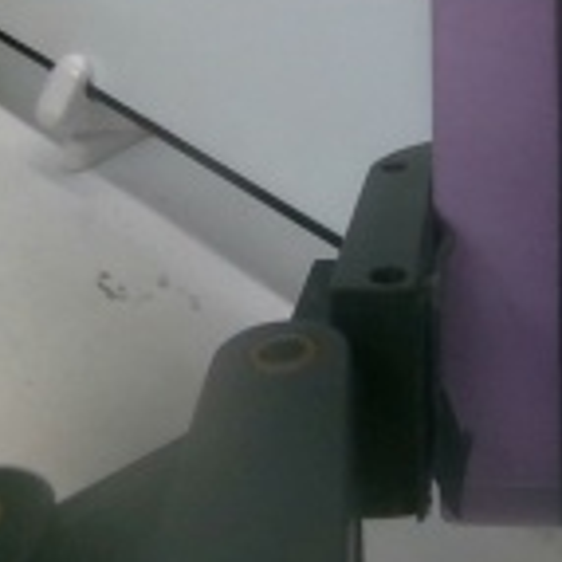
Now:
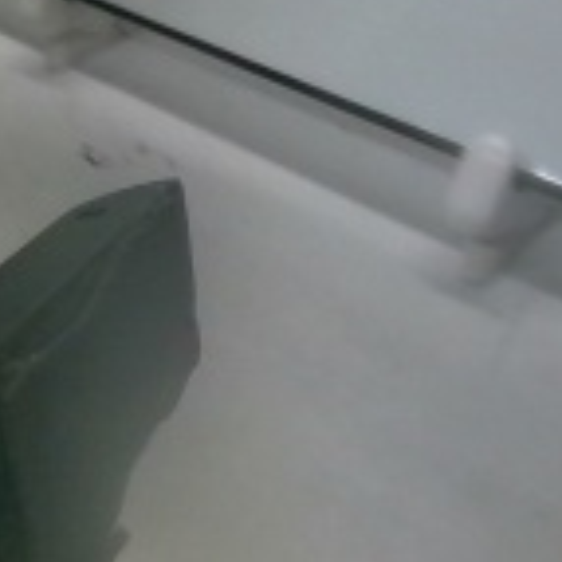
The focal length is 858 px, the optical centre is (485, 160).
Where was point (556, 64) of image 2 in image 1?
out of view
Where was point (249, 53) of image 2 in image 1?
[289, 200]
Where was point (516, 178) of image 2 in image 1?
out of view
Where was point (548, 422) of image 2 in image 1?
out of view
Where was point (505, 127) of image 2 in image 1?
out of view
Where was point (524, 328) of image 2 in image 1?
out of view
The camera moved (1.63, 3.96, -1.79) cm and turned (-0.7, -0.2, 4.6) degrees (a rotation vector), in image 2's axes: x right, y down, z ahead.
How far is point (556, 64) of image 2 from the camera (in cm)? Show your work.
In image 1: out of view, so can't triangulate
Depth by eye ≈ 18.7 cm
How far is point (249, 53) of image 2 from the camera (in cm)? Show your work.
In image 1: (289, 200)
Lens distortion: small
Without the rotation = (289, 200) rotated by (0.7, 0.2, -4.6) degrees = (296, 205)
Disparity in y = 205 - 53 = 152 px
Pixels from centre = 205 - 160 = 45 px
Depth = (focal length · move down - pixels from centre · move ahead) / disparity = (858 · 3.96 - 45 · (-1.79)) / 152 = (3397.68 - (-80.55)) / 152 = 3478.23 / 152 = 22.9 cm
